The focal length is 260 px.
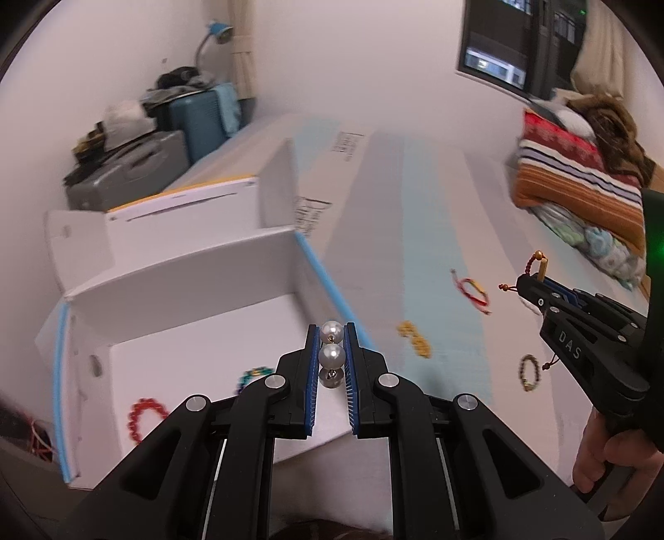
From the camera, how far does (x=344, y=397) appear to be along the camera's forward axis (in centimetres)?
28.6

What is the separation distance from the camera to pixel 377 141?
0.977 meters

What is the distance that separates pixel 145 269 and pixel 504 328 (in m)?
0.551

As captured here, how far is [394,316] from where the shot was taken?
37.8 cm

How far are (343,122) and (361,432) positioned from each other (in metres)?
1.256

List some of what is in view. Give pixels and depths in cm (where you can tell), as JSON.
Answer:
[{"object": "pearl strand", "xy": [332, 355]}, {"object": "brown bead bracelet", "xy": [529, 371]}, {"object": "open white box", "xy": [183, 291], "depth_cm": 29.1}]

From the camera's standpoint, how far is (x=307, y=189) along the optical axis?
0.667 metres

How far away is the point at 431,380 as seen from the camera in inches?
12.07

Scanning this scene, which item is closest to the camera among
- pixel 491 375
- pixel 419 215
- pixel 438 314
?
pixel 491 375

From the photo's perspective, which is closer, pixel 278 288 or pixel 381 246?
pixel 278 288

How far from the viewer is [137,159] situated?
57.1 cm

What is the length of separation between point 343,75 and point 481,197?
0.821m

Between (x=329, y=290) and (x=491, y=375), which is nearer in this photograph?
(x=329, y=290)

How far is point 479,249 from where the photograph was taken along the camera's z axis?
547mm

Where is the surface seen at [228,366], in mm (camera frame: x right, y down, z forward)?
(-131, 121, 298)

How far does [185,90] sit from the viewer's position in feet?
2.322

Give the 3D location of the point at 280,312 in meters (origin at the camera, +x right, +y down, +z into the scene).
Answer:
(-0.072, 0.058, 0.365)

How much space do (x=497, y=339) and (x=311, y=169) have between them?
27.35 inches
